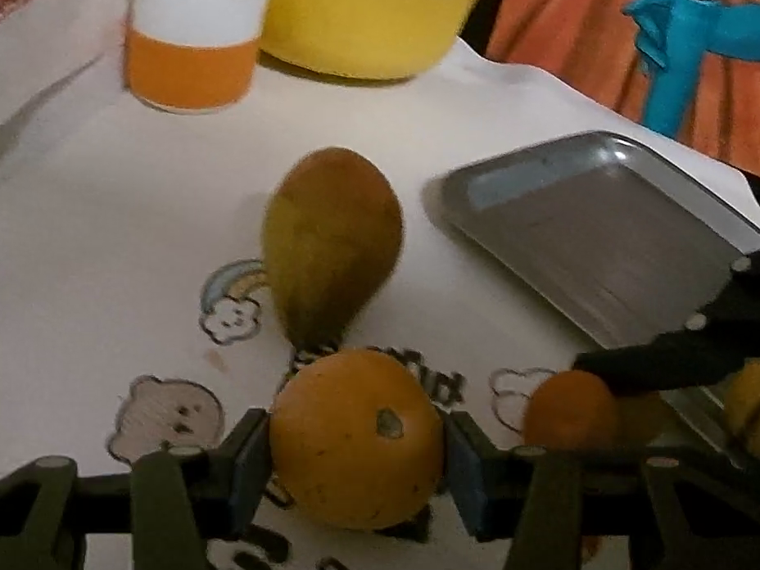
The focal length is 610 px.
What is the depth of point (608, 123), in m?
0.491
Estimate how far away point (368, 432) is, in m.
0.137
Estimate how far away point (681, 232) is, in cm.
34.5
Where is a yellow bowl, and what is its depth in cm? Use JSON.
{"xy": [344, 15], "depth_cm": 35.8}
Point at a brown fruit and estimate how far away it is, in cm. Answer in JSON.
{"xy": [353, 426], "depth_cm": 13.7}
